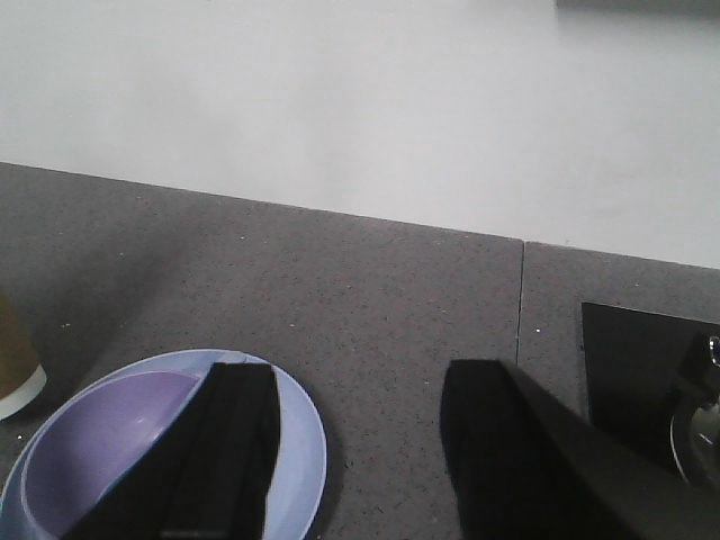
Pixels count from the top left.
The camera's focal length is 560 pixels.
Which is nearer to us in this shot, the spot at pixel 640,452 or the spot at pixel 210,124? spot at pixel 640,452
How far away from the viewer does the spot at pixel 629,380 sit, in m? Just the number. 0.500
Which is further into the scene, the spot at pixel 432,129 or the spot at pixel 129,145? spot at pixel 129,145
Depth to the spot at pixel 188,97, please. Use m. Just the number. 0.701
